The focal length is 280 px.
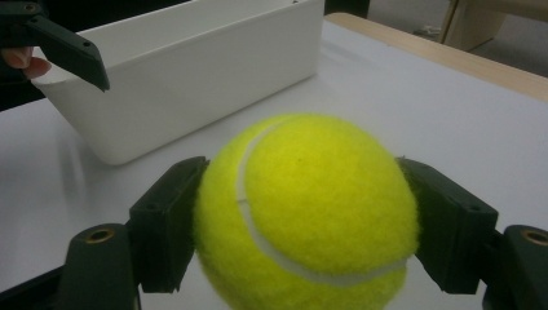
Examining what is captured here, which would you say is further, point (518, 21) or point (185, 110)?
point (518, 21)

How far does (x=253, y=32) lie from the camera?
262mm

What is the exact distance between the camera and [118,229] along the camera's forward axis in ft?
0.207

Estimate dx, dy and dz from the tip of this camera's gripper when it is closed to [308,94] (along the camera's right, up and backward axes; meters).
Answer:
(0.032, 0.076, -0.216)

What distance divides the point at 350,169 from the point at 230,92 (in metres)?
0.236

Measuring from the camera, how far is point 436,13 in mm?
2184

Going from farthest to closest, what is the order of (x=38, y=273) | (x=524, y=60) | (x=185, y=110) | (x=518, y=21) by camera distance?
(x=518, y=21)
(x=524, y=60)
(x=185, y=110)
(x=38, y=273)

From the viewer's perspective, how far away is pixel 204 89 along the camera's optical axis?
0.873ft

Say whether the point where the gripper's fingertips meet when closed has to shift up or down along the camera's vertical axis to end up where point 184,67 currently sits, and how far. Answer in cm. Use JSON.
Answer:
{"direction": "up", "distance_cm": 8.1}

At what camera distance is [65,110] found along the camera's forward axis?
0.211 meters

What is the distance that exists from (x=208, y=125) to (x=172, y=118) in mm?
45

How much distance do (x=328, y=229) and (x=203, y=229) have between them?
0.108 ft

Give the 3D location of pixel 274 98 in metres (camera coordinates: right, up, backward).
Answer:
(0.001, 0.065, -0.326)

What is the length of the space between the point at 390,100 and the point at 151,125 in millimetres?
250

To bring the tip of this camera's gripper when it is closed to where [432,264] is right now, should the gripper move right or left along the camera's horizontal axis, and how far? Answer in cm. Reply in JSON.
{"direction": "right", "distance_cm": 3.4}

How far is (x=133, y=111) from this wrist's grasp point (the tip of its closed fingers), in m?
0.183

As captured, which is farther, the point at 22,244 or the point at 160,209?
the point at 22,244

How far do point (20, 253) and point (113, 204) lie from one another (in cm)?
6.9

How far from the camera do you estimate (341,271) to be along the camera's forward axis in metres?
0.064

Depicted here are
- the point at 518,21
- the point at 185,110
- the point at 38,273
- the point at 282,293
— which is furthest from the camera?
the point at 518,21

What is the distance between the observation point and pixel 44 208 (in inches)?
9.40

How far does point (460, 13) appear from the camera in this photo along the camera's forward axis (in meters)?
1.439

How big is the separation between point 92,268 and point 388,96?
0.323 metres

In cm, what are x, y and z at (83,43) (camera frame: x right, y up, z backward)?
(-9.5, 5.6, -13.9)

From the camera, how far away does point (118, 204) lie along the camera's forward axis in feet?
0.773

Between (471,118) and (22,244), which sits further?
(471,118)

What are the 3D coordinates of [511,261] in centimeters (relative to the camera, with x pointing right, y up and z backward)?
(4.8, -2.1, -5.6)
